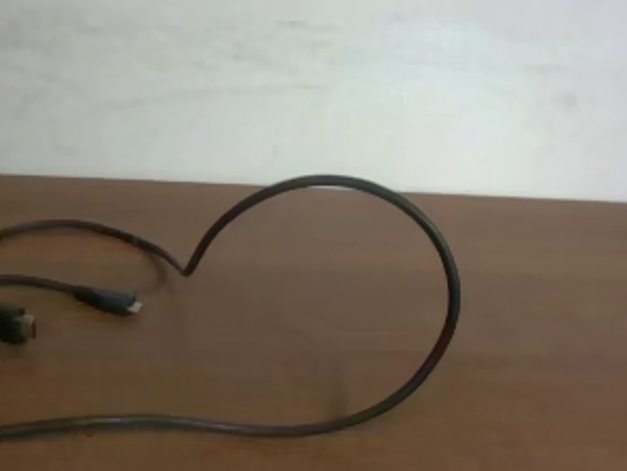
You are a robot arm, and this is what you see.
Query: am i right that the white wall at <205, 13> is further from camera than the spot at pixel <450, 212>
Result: No
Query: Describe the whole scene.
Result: A dark cable curves in a big loop over a brown surface, with two connector ends visible at the left. Behind the surface is a plain, whitish background. The picture is slightly blurry.
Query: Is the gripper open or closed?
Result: No gripper can be seen in this photo, so I can't tell whether it is open or closed.
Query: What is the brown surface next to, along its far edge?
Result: A plain whitish area, probably a wall
